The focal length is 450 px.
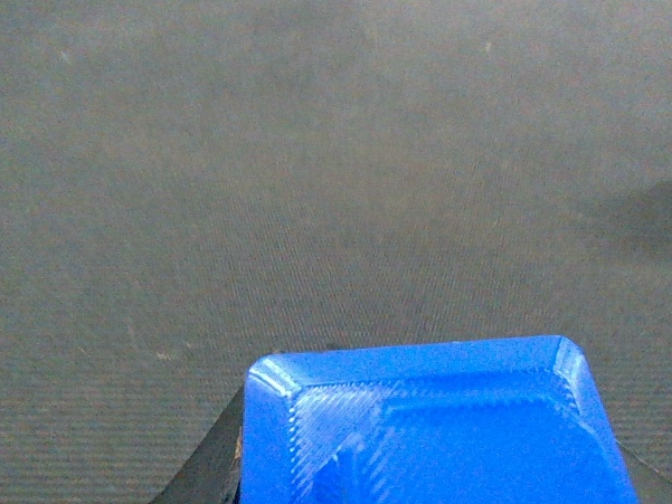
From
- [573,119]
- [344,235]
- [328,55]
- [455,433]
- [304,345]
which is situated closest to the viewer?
[455,433]

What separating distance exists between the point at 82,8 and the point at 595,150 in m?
0.402

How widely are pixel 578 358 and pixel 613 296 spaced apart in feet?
0.463

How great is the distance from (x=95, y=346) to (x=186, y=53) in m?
0.237

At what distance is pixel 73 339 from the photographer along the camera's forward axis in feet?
0.584

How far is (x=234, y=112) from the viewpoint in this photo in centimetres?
27.8

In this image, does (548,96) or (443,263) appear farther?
(548,96)

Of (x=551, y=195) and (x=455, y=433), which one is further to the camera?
(x=551, y=195)

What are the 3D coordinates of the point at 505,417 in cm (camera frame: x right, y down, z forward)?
(2.3, 2.3, 6.1)

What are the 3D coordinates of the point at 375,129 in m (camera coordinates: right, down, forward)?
(0.023, -0.071, 0.264)

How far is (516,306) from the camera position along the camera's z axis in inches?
7.17

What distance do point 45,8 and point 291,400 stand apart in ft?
1.483

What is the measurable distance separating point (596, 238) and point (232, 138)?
0.196m

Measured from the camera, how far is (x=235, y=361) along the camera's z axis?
0.170 metres

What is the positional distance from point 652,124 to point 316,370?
286 millimetres

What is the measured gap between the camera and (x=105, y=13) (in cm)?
37.4

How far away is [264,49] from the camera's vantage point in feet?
1.085

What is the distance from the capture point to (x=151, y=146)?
0.257 m

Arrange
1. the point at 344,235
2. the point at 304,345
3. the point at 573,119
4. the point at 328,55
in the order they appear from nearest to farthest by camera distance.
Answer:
1. the point at 304,345
2. the point at 344,235
3. the point at 573,119
4. the point at 328,55

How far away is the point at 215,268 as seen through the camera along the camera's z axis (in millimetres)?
199

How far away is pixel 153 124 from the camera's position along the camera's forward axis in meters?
0.271

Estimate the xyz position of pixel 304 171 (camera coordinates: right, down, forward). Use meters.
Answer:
(-0.016, -0.042, 0.241)

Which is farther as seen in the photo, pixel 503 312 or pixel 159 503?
pixel 503 312
